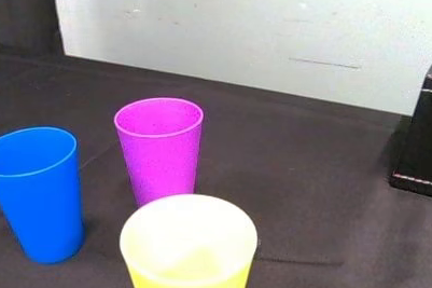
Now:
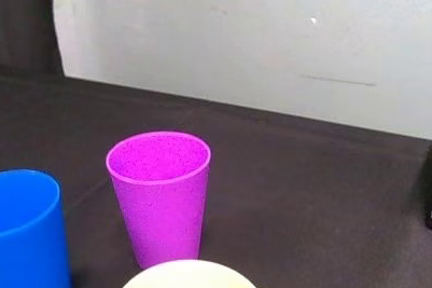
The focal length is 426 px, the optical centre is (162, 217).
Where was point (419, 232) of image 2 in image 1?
[383, 189]
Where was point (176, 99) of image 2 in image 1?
[173, 77]
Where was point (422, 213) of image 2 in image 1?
[387, 173]
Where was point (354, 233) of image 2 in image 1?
[327, 189]
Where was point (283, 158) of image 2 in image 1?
[269, 128]
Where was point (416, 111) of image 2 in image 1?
[396, 92]
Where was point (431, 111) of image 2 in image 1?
[410, 92]
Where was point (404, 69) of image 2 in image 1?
[386, 52]
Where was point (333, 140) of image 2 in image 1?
[315, 114]
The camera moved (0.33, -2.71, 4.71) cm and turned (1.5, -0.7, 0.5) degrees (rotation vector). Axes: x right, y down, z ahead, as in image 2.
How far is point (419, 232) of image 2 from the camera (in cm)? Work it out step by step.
Same point in image 1: (383, 189)
Lens distortion: small
Without the rotation = (383, 189) rotated by (-1.5, 0.7, -0.5) degrees = (389, 198)
Shift in y = 198 - 232 = -34 px
Pixels from centre = 198 - 217 = -19 px
Depth = (focal length * move down - pixels from centre * move ahead) / shift = (426 * (-2.71) - (-19) * 4.71) / (-34) = (-1154.46 - (-89.49)) / (-34) = -1064.97 / (-34) = 31.3 cm
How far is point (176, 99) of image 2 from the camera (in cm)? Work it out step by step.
Same point in image 1: (173, 77)
Lens distortion: small
Without the rotation = (173, 77) rotated by (-1.5, 0.7, -0.5) degrees = (177, 89)
Shift in y = 89 - 99 = -10 px
Pixels from centre = 89 - 217 = -128 px
Depth = (focal length * move down - pixels from centre * move ahead) / shift = (426 * (-2.71) - (-128) * 4.71) / (-10) = (-1154.46 - (-602.88)) / (-10) = -551.58 / (-10) = 55.2 cm
